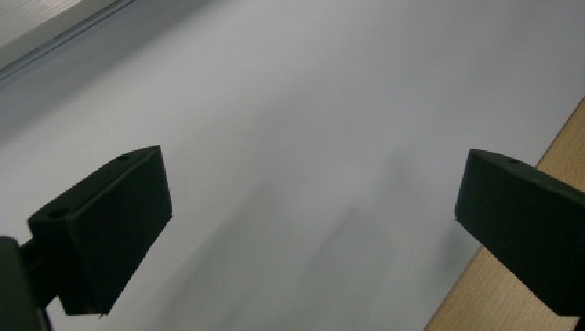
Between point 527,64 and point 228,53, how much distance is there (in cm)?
16.3

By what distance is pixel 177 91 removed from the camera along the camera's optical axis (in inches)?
6.26

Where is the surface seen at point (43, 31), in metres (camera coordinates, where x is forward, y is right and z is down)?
(0.166, -0.139, -0.075)

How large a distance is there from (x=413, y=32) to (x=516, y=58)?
5.6cm

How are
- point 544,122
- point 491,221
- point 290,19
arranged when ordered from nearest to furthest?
point 491,221 → point 544,122 → point 290,19

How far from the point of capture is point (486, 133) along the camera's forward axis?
140 mm

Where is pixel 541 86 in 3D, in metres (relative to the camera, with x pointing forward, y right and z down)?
(0.151, 0.127, -0.041)

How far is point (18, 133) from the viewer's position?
0.151 metres

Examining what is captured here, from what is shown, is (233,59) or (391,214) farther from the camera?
(233,59)

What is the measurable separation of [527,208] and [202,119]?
0.133m

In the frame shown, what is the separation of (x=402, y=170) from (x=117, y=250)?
11.1cm

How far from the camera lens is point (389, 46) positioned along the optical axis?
0.550 feet

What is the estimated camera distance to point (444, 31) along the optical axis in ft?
0.563

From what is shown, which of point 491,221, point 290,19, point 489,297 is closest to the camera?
point 491,221

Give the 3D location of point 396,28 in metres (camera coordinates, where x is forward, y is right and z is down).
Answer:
(0.174, 0.061, -0.080)

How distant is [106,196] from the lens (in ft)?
0.212

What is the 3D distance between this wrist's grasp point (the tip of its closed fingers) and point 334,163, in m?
0.026

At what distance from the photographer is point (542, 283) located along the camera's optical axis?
0.212 feet

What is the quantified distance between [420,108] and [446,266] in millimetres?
75

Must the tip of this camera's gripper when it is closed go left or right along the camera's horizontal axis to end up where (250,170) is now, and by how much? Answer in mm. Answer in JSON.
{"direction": "left", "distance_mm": 29}

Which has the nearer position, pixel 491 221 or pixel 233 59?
pixel 491 221

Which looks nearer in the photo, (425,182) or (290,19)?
(425,182)

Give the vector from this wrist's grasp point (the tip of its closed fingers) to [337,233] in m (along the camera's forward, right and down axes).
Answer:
(0.010, 0.008, 0.026)

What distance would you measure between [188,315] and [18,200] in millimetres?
97

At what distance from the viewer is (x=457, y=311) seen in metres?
0.113

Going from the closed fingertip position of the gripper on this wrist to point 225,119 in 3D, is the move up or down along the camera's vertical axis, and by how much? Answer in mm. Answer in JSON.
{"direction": "up", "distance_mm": 25}

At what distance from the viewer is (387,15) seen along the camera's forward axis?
179 millimetres
